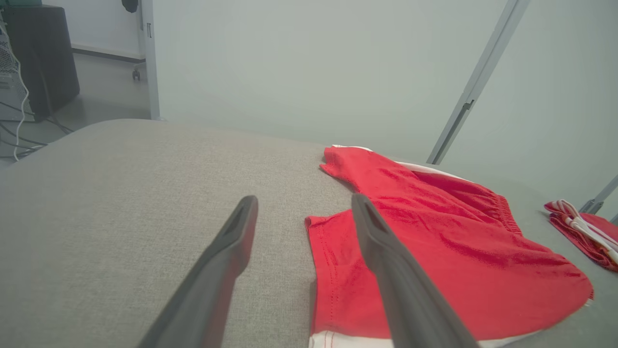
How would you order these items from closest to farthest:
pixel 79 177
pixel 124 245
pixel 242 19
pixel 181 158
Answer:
pixel 124 245 < pixel 79 177 < pixel 181 158 < pixel 242 19

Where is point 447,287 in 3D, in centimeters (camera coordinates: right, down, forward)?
(14.3, 12.1, 23.7)

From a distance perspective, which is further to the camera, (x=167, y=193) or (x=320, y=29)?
(x=320, y=29)

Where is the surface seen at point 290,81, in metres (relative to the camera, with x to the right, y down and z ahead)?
(-0.045, -0.249, 0.682)

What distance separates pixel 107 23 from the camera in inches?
78.90

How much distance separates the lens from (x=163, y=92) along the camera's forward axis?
65.8 centimetres

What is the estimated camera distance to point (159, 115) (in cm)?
69.9

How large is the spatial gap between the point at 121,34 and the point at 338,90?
241.9 cm

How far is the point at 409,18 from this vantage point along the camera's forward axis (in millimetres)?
631

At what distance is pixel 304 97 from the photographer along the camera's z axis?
0.71 m

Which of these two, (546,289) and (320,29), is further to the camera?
(320,29)

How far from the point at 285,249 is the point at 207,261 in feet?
0.59

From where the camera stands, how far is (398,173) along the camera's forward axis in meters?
0.41

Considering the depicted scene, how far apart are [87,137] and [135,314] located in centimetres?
31.9

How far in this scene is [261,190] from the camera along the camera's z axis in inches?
12.29

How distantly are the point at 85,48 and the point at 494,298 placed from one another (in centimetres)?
313.9

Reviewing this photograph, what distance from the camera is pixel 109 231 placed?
220 millimetres

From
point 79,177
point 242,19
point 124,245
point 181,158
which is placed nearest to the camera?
point 124,245

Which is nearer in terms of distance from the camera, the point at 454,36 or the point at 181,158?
the point at 181,158

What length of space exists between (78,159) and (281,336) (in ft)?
1.11

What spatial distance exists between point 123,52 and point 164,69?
2.16m

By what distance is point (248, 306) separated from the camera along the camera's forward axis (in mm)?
191

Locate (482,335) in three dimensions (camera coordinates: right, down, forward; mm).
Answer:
(157, 148, 203)
